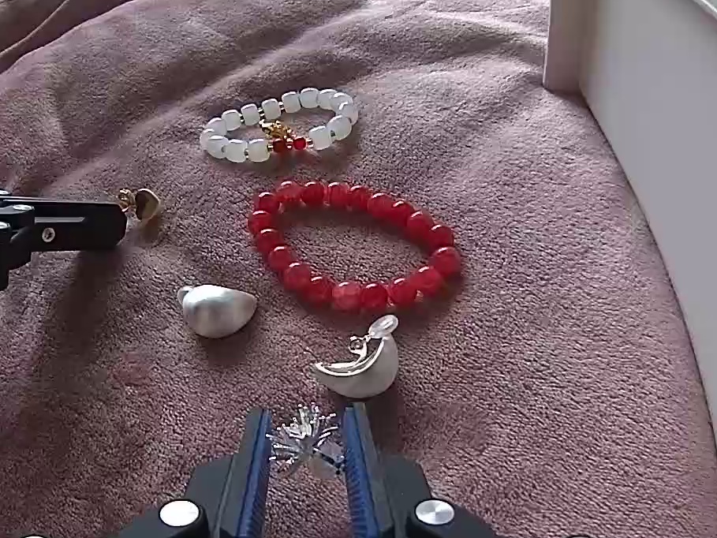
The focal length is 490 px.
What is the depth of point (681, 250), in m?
0.13
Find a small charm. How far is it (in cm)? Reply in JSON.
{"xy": [368, 375], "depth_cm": 13.7}
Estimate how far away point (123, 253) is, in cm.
18.5
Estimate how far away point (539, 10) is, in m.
0.24
